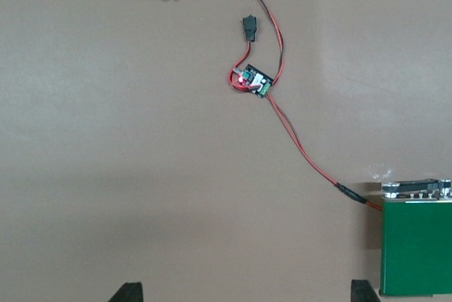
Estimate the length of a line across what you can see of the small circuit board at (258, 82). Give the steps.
Physical size ≈ 5.1 cm
Edge pixels: (241, 72), (268, 89)
Size in the image = √((268 - 241)² + (89 - 72)²) = 32 px
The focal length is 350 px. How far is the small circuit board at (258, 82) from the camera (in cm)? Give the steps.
Depth = focal length · physical size / size in the image = 350 · 5.1 / 32 = 55.8 cm
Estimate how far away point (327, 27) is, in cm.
56.8
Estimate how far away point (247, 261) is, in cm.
60.4
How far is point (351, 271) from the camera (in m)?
0.613
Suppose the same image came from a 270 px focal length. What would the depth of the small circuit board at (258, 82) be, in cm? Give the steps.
Depth = focal length · physical size / size in the image = 270 · 5.1 / 32 = 43.0 cm
